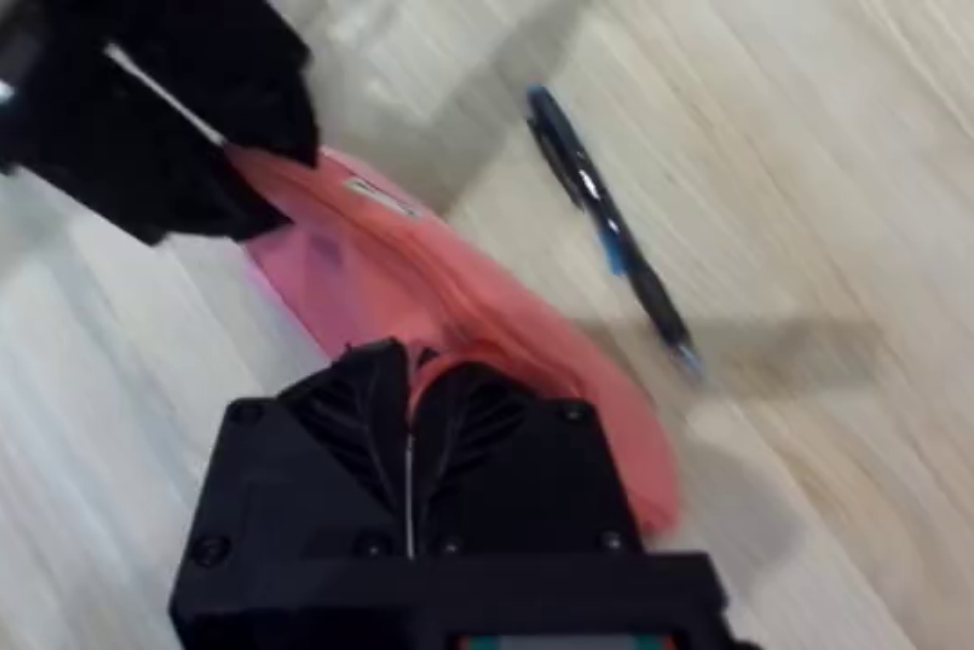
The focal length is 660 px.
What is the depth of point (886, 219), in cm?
27.7
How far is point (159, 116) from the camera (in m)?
0.206
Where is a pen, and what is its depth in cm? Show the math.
Pixel: (563, 150)
Endpoints: (529, 91), (695, 375)
Size in pixels = sqrt((695 - 529)^2 + (375 - 91)^2) = 329 px
Actual size: about 14.6 cm
Distance from the camera = focal length * actual size / size in pixels = 660 * 14.6 / 329 = 29.3 cm
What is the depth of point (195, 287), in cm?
34.0
